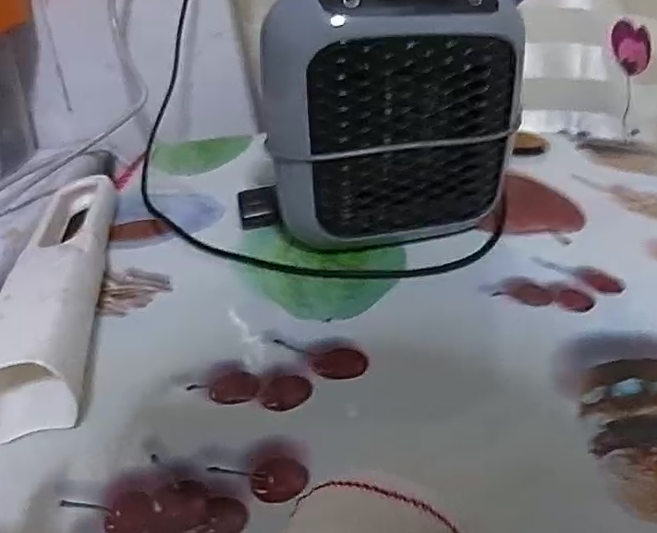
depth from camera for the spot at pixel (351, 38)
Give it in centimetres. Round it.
It's 21 cm away.
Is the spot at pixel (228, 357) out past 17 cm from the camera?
Yes
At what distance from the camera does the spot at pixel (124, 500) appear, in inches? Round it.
I'd say 7 in.
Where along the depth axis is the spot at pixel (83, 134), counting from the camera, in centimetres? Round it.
That's 53 cm.
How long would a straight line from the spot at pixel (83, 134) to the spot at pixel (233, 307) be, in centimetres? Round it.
I'd say 38 cm.
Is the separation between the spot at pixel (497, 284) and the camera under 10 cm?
No
